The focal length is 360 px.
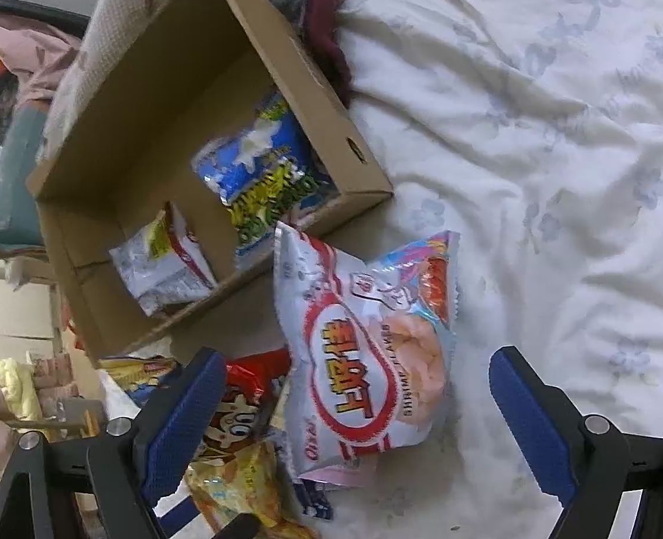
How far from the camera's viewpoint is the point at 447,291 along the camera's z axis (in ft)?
0.562

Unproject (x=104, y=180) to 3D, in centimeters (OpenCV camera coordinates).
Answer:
(-24.3, -9.0, 32.1)

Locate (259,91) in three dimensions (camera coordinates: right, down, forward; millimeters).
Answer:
(-60, -143, 264)

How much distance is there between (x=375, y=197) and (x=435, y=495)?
0.183m

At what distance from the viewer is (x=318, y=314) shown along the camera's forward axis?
0.482ft

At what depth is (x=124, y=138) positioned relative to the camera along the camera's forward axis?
0.279m

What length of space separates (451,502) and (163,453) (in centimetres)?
17.8

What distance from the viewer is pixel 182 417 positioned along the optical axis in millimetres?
79

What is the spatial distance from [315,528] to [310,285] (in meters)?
0.203

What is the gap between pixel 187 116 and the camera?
296 mm

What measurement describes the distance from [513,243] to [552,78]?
100 millimetres

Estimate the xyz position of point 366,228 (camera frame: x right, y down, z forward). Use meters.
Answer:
(0.023, -0.027, 0.237)

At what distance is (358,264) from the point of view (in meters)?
0.172

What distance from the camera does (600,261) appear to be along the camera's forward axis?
5.66 inches

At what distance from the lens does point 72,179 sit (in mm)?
280

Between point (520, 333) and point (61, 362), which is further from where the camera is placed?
point (61, 362)

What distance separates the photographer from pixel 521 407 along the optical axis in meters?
0.080

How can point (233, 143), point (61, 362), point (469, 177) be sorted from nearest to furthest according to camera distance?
point (469, 177)
point (233, 143)
point (61, 362)

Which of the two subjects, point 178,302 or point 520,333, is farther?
point 178,302

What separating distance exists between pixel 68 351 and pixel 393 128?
8.550 ft

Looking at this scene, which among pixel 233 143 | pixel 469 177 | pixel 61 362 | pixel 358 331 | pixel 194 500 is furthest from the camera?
pixel 61 362

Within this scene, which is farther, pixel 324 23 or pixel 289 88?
pixel 324 23

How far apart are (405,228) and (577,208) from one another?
105 millimetres
